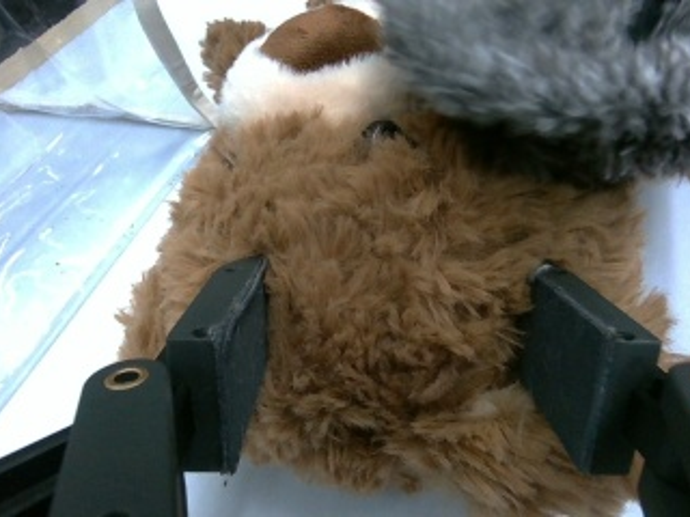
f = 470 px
nearer of the spot at [52, 354] and the spot at [367, 416] - The spot at [367, 416].
more remote of the spot at [214, 216] and the spot at [14, 78] - The spot at [14, 78].
distance camera to the spot at [505, 322] - 9.3 cm.
dist the spot at [421, 470] to the spot at [52, 354] - 18.4 cm.
straight-line distance the spot at [214, 216] to the spot at [14, 78] - 36.6 cm.
